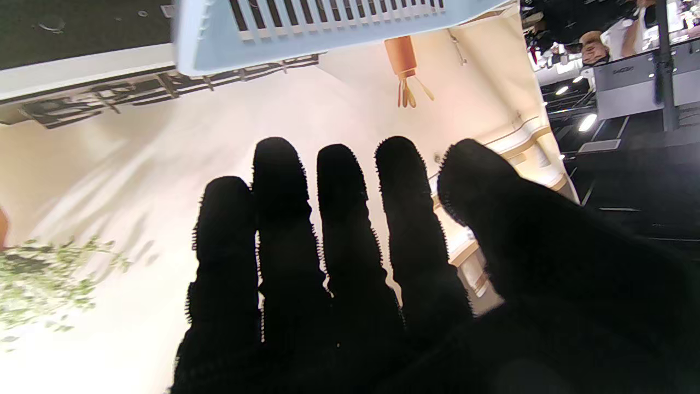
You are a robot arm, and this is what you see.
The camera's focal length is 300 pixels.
[request] I'd like the distance from the camera to the point at x=647, y=152. Give it in centimetres.
[reply] 277.7 centimeters.
[request] How far back from the lens is the point at x=276, y=183 in centimetres?
[reply] 9.5 centimeters.
[request] Q: distance between the point at x=120, y=50 and the point at x=220, y=244 in centimetres?
[reply] 45.3 centimeters.
[request] i need the depth for the point at x=425, y=93
Give it in centimetres.
[reply] 75.9 centimeters.
[request] Depth to the point at x=136, y=146, please. Give it in centimetres.
[reply] 41.3 centimeters.
[request] So is the point at x=149, y=23 further from the camera than 20 centimeters, would you say?
[reply] Yes.
[request] I need the actual distance from the point at x=136, y=146 to the point at x=647, y=152, not the on-screen one. Give it in centimetres.
[reply] 388.9 centimeters.
